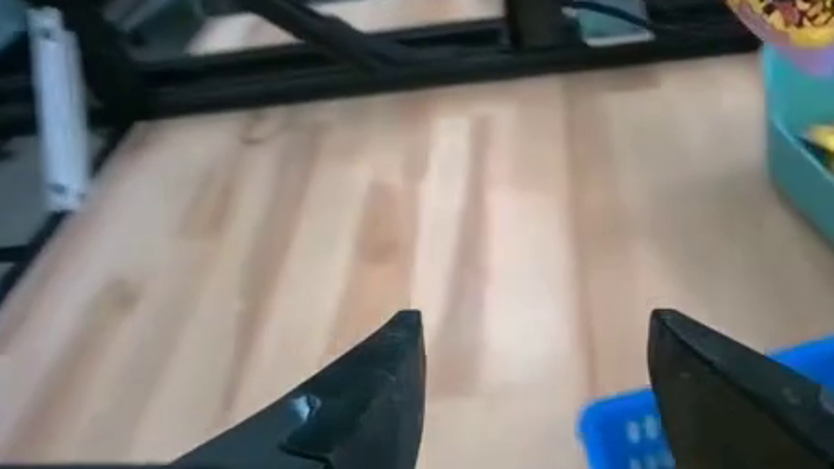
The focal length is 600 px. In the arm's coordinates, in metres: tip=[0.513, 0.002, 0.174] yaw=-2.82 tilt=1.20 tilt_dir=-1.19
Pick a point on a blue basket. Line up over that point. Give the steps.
Blue basket: pixel (628, 453)
Spot straight below the gripper: below the image
Error right in the image ≈ 0.022 m
Error up in the image ≈ 0.050 m
Image right, in the arm's axes = (cos(yaw), sin(yaw)) = (cos(-2.82), sin(-2.82)) = (-0.949, -0.316)
Image up, in the arm's axes = (-sin(yaw), cos(yaw)) = (0.316, -0.949)
Move = error right × image right + error up × image up = 0.022 × (-0.949, -0.316) + 0.050 × (0.316, -0.949) = (-0.005, -0.054) m
Goal = tip + move = (0.513, 0.002) + (-0.005, -0.054) = (0.508, -0.052) m
Distance to move = √((-0.005)² + (-0.054)²) = 0.054 m
Already lined up (within 0.02 m)? 0.054 ≥ 0.02, so no
